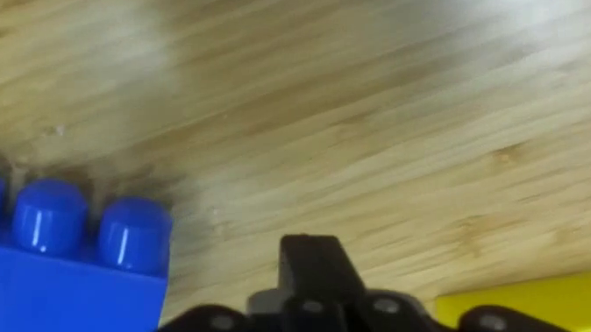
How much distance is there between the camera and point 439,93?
25.2cm

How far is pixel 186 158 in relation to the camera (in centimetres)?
24.5

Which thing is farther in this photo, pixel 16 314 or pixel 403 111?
pixel 403 111

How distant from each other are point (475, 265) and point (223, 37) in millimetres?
140

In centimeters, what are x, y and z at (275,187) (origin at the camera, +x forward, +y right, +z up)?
(25.4, -0.8, -0.9)

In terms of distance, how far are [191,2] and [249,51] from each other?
27mm

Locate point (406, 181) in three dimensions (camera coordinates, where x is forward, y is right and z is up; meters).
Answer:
(0.261, 0.042, -0.006)

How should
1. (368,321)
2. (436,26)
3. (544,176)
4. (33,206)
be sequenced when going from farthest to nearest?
1. (544,176)
2. (436,26)
3. (33,206)
4. (368,321)

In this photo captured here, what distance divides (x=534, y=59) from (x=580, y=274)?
94 millimetres

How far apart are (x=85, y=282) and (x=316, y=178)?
97 millimetres

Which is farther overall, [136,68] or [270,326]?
[136,68]

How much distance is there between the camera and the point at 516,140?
10.33 inches

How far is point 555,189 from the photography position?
27.1 centimetres

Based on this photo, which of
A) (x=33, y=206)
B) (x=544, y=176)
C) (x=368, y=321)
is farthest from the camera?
(x=544, y=176)

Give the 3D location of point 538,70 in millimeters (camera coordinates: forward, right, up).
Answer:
(255, 88, 35)

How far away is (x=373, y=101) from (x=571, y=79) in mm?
73

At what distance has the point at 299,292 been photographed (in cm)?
13.8

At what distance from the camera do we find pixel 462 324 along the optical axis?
5.01 inches

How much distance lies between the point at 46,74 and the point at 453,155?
157mm

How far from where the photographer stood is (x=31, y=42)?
0.223 m

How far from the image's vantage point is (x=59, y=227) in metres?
0.217

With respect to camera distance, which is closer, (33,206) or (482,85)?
(33,206)

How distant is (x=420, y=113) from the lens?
0.831 ft
